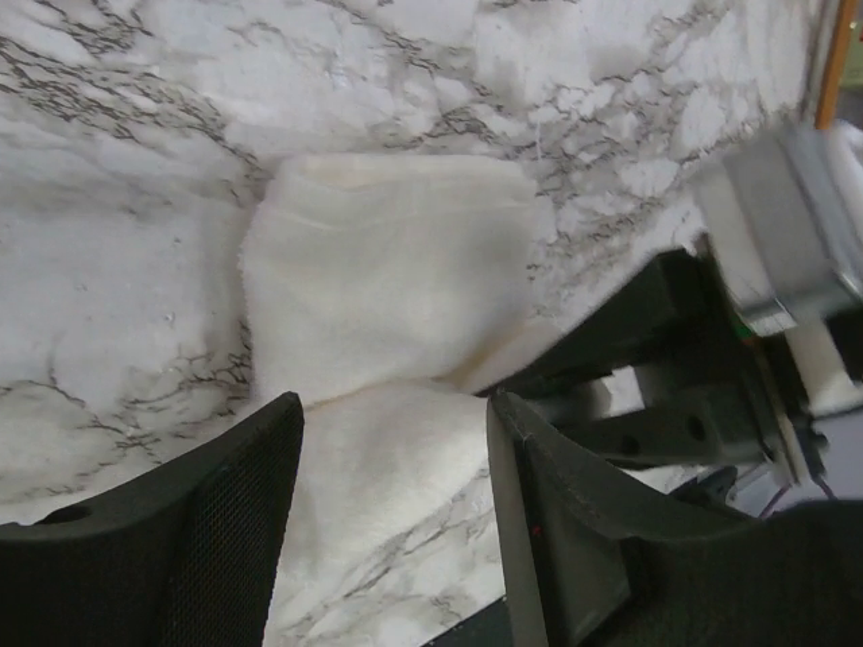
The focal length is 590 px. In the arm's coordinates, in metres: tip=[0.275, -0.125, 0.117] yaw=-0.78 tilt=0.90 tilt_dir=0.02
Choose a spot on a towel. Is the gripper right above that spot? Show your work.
Towel: pixel (386, 241)
Spot straight below the gripper: (222, 322)
Offset right in the image ≈ 0.064 m
Offset up in the image ≈ 0.028 m
Image right, in the arm's axes = (cos(yaw), sin(yaw)) = (cos(-0.78), sin(-0.78)) = (0.711, -0.703)
Image up, in the arm's axes = (-sin(yaw), cos(yaw)) = (0.703, 0.711)
Move = offset right × image right + offset up × image up = 0.064 × (0.711, -0.703) + 0.028 × (0.703, 0.711) = (0.065, -0.025) m
Target = tip + move = (0.275, -0.125) + (0.065, -0.025) = (0.340, -0.150) m
Length of the move = √(0.065² + (-0.025)²) = 0.070 m
Lined up (within 0.02 m)? 0.070 ≥ 0.02, so no
